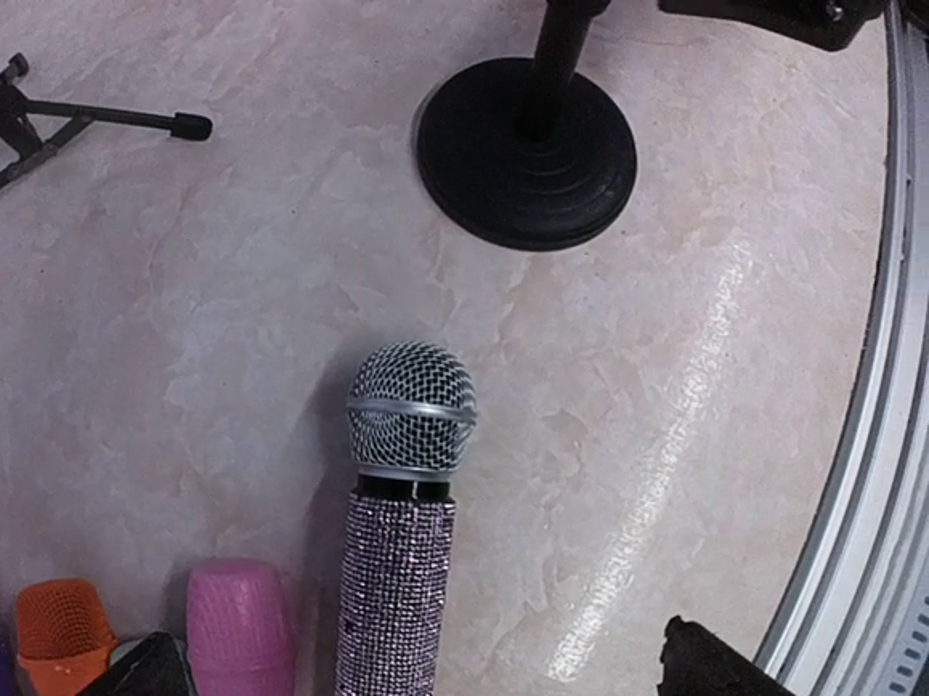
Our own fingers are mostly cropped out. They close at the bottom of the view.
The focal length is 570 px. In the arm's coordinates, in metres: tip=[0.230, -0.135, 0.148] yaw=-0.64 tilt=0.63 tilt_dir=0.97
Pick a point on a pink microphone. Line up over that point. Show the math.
Pink microphone: at (239, 626)
Going straight down, the gripper lands at: (430, 577)
Offset right in the image: about -0.072 m
Offset up in the image: about -0.020 m
Image right, in the arm's axes = (cos(yaw), sin(yaw)) = (cos(-0.64), sin(-0.64)) = (0.802, -0.597)
Image up, in the arm's axes = (-sin(yaw), cos(yaw)) = (0.597, 0.802)
Move = offset right * image right + offset up * image up = -0.072 * (0.802, -0.597) + (-0.020) * (0.597, 0.802) = (-0.070, 0.027) m
Target = tip + move = (0.230, -0.135) + (-0.070, 0.027) = (0.160, -0.108) m
Distance to move = sqrt((-0.070)^2 + 0.027^2) = 0.075 m
Lined up to begin with (within 0.02 m)? 0.075 >= 0.02, so no
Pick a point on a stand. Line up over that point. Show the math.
Stand: at (523, 145)
Going straight down, the gripper lands at: (430, 577)
Offset right in the image: about 0.048 m
Offset up in the image: about 0.189 m
Image right, in the arm's axes = (cos(yaw), sin(yaw)) = (cos(-0.64), sin(-0.64)) = (0.802, -0.597)
Image up, in the arm's axes = (-sin(yaw), cos(yaw)) = (0.597, 0.802)
Move = offset right * image right + offset up * image up = 0.048 * (0.802, -0.597) + 0.189 * (0.597, 0.802) = (0.151, 0.123) m
Target = tip + move = (0.230, -0.135) + (0.151, 0.123) = (0.381, -0.012) m
Distance to move = sqrt(0.151^2 + 0.123^2) = 0.195 m
Lined up to begin with (within 0.02 m)? 0.195 >= 0.02, so no
